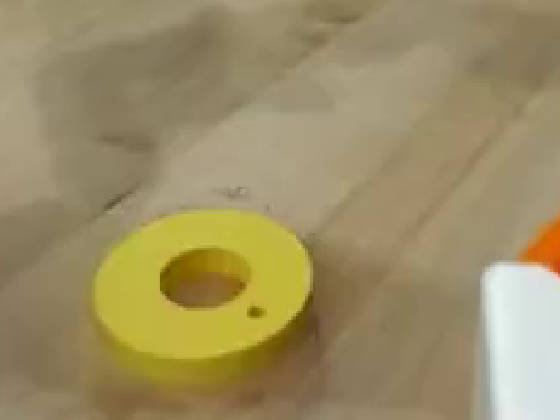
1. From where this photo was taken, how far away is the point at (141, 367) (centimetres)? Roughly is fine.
36 cm.
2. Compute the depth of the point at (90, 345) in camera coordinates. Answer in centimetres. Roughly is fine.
38 cm.
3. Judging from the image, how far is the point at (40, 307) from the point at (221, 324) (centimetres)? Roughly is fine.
8 cm.
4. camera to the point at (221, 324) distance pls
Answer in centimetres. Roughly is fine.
36 cm.
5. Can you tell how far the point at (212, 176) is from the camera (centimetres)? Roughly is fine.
46 cm.
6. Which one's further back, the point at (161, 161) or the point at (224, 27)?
The point at (224, 27).
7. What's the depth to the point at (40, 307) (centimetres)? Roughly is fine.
40 cm.
